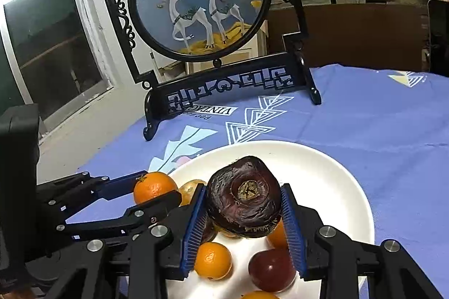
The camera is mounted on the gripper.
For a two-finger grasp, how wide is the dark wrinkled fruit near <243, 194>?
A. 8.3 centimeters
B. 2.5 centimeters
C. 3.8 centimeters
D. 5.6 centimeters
C.
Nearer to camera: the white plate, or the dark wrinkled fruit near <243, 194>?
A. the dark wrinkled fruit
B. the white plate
A.
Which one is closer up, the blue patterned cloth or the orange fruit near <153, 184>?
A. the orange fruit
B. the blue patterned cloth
A.
